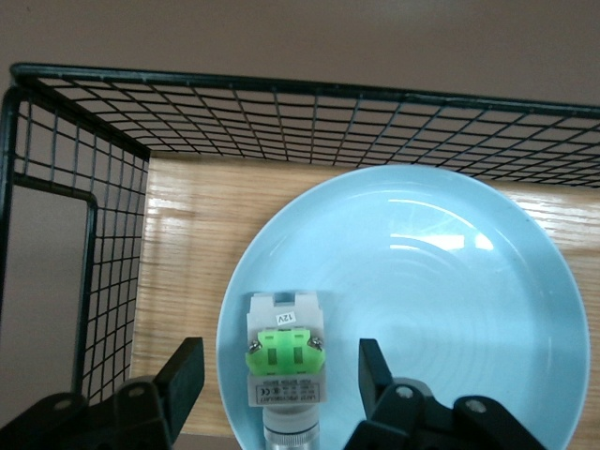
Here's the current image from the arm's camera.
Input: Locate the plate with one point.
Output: x=442, y=299
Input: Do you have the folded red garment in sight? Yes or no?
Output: No.
